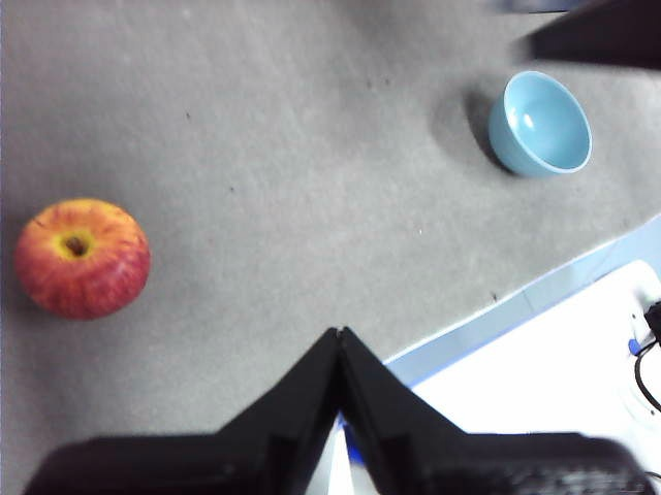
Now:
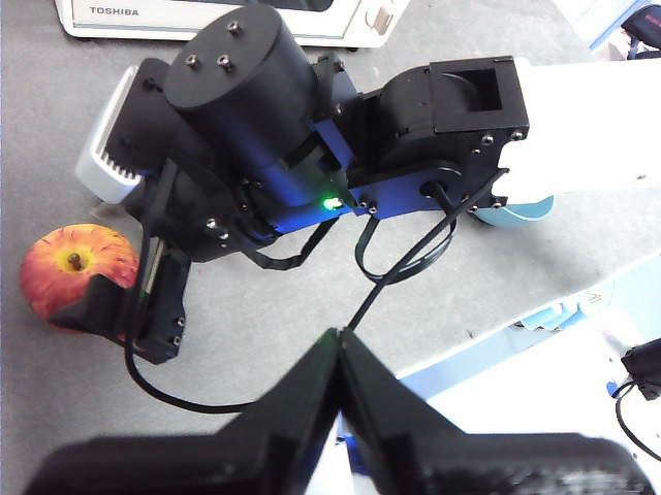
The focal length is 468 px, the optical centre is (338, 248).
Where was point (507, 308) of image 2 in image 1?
[533, 266]
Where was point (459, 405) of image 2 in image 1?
[481, 370]
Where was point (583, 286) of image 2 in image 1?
[609, 237]
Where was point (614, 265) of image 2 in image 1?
[642, 214]
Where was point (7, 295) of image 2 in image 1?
[4, 277]
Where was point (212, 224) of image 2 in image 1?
moved
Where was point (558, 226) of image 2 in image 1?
[588, 172]
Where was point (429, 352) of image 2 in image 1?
[452, 317]
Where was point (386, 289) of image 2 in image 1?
[408, 251]
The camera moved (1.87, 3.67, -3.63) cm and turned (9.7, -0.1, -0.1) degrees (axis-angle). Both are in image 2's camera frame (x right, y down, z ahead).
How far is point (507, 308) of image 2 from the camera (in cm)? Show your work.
Same point in image 1: (533, 266)
Lens distortion: small
With the camera's turn undone = (533, 266) rotated by (-9.7, 0.1, 0.1) degrees = (538, 347)
Shift in y = 347 - 308 = 39 px
Pixels from centre = 347 - 248 = 99 px
Depth = (focal length * move down - pixels from centre * move ahead) / shift = (468 * 3.67 - 99 * (-3.63)) / 39 = (1717.56 - (-359.37)) / 39 = 2076.93 / 39 = 53.3 cm
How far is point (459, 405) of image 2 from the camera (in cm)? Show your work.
Same point in image 1: (481, 370)
Lens distortion: small
With the camera's turn undone = (481, 370) rotated by (-9.7, 0.1, 0.1) degrees = (490, 460)
Shift in y = 460 - 405 = 55 px
Pixels from centre = 460 - 248 = 212 px
Depth = (focal length * move down - pixels from centre * move ahead) / shift = (468 * 3.67 - 212 * (-3.63)) / 55 = (1717.56 - (-769.56)) / 55 = 2487.12 / 55 = 45.2 cm
